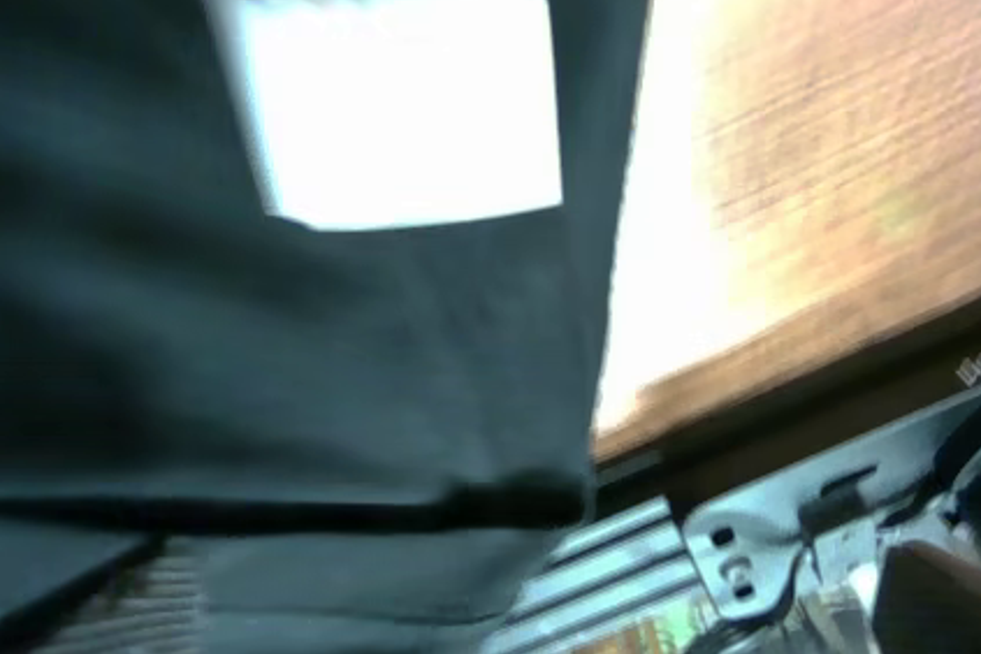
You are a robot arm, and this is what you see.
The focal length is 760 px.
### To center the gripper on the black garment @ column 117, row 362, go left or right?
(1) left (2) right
(1) left

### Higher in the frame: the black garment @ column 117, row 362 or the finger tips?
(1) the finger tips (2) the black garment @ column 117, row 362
(2) the black garment @ column 117, row 362

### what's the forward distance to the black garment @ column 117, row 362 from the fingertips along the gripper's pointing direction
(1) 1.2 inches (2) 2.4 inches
(2) 2.4 inches

